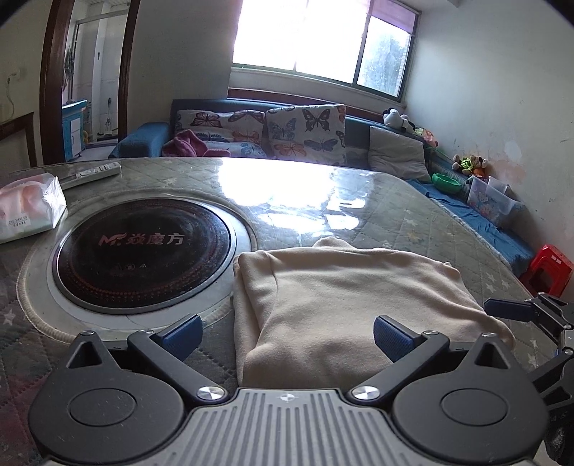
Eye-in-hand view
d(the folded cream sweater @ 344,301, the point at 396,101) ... 3.38 m.
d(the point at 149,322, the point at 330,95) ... 2.92 m.
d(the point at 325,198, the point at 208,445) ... 0.46 m.
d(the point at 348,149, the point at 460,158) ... 1.18 m.
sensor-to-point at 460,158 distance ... 2.10 m.
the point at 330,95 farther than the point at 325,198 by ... 2.00 m.
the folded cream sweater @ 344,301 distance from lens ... 0.24 m.
